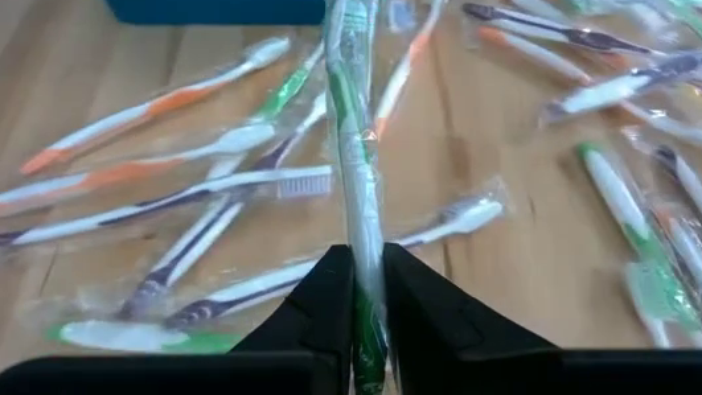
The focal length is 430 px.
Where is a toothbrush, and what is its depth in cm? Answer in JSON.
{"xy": [263, 53], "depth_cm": 29.9}
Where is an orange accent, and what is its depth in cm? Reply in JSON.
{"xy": [52, 156], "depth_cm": 25.3}
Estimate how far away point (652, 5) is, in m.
0.318
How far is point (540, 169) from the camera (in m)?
0.261
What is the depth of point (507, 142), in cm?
27.1
